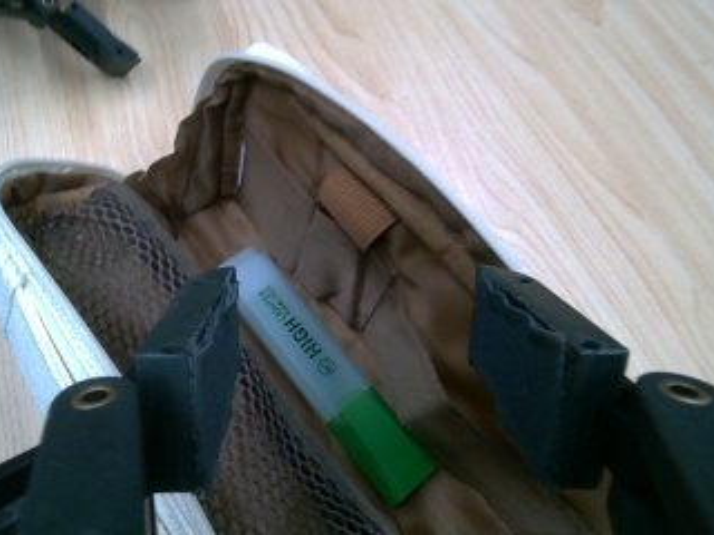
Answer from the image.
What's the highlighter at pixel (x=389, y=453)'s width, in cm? I'd say 2.3 cm.
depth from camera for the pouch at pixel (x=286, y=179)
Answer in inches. Estimated at 7.0 in.
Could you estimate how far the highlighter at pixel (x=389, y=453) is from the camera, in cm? Estimated at 18.3 cm.
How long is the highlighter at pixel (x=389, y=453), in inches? I make the highlighter at pixel (x=389, y=453) about 4.7 in.
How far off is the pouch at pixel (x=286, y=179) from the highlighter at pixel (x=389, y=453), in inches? 4.3 in or so.
